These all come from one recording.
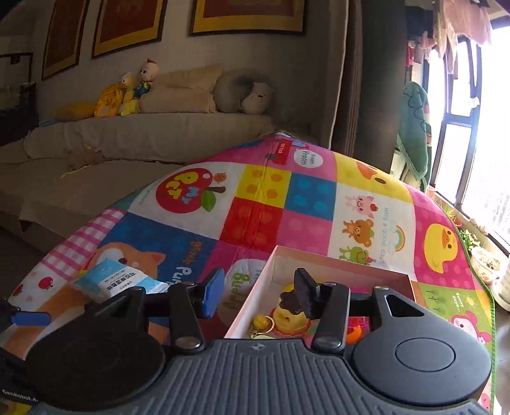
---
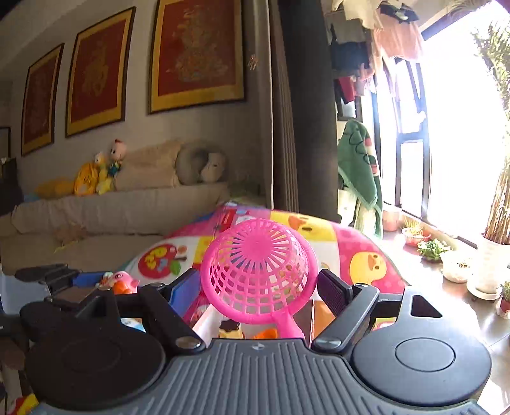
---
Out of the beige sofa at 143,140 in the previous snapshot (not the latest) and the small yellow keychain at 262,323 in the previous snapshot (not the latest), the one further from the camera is the beige sofa.
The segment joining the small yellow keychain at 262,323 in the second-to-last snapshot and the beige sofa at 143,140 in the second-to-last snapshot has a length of 1272 millimeters.
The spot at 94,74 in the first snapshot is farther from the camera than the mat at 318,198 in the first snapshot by 806 millimeters.
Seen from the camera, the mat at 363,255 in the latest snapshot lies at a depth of 636 millimeters.
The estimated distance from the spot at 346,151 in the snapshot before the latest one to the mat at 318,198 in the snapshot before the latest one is 409 millimeters.
